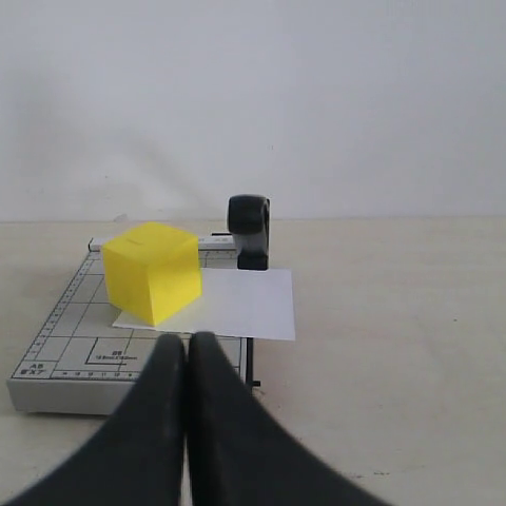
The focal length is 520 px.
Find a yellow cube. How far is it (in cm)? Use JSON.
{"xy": [151, 263], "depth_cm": 41.0}
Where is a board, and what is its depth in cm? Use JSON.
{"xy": [80, 364], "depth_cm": 39.5}
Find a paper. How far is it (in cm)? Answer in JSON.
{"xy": [242, 303], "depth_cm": 45.0}
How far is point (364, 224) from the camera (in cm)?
65.6
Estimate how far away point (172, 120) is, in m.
0.653
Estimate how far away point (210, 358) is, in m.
0.102
